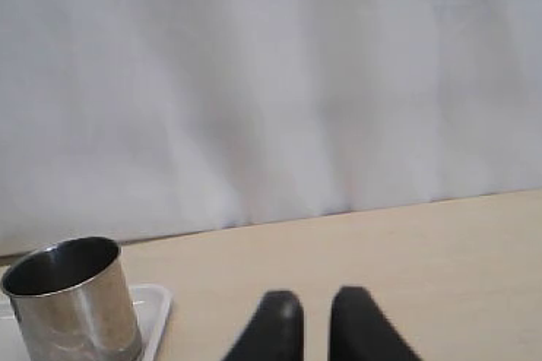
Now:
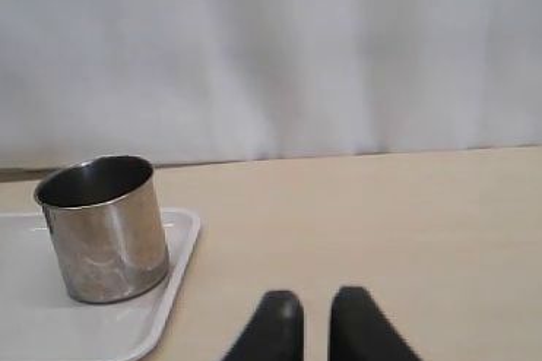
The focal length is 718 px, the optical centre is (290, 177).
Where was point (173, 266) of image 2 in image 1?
[145, 345]
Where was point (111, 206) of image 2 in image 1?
[79, 290]
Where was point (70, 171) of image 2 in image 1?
[36, 257]
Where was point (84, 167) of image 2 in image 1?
[49, 252]
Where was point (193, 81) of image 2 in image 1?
[156, 155]
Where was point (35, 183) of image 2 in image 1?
[2, 271]
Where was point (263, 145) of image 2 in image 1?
[230, 213]
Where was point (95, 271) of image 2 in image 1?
[65, 356]
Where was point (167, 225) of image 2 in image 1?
[137, 303]
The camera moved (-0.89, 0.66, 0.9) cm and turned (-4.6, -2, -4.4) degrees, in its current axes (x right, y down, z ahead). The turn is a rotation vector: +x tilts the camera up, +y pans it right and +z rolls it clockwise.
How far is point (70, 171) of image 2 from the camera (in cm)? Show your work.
Match in image 1: (36, 257)
Lens distortion: small
Corrected for the turn = (36, 257) rotated by (4.6, 2, 4.4) degrees = (62, 180)
Shift in y = 180 - 171 = 9 px, too small to triangulate
Depth ≈ 54.1 cm
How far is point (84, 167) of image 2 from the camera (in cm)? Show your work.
Match in image 1: (49, 252)
Lens distortion: small
Corrected for the turn = (49, 252) rotated by (4.6, 2, 4.4) degrees = (75, 176)
Shift in x = 75 - 84 = -9 px, too small to triangulate
Depth ≈ 54.6 cm
